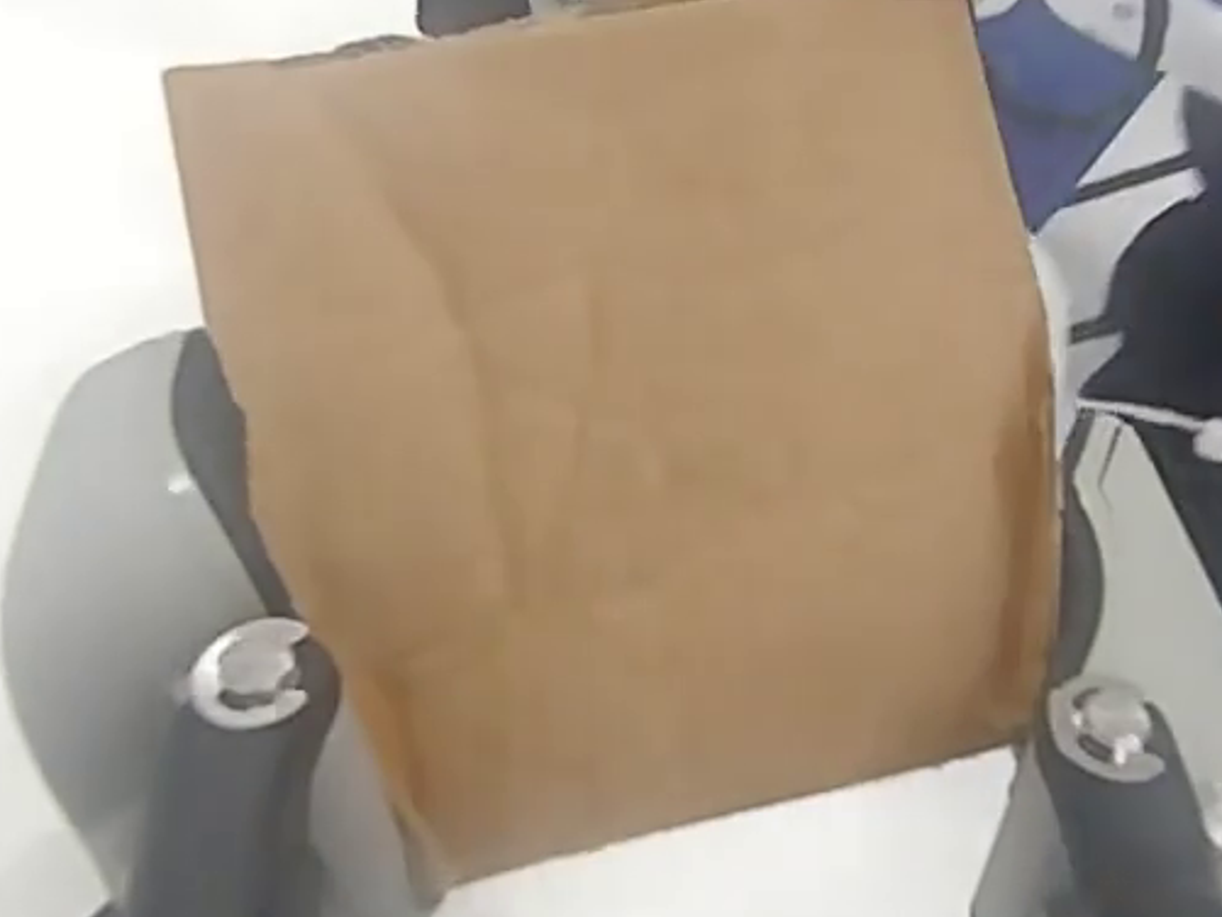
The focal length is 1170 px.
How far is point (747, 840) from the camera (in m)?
0.335
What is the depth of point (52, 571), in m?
0.104
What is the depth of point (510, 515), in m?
0.112
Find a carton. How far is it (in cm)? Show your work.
Location: (611, 425)
Opposite edges: (549, 19), (748, 809)
Apparent span = √((748 − 549)² + (809 − 19)²) = 815 px
Actual span ≈ 8.1 cm
Distance from the camera = focal length × actual span ÷ apparent span = 1170 × 8.1 ÷ 815 = 11.6 cm
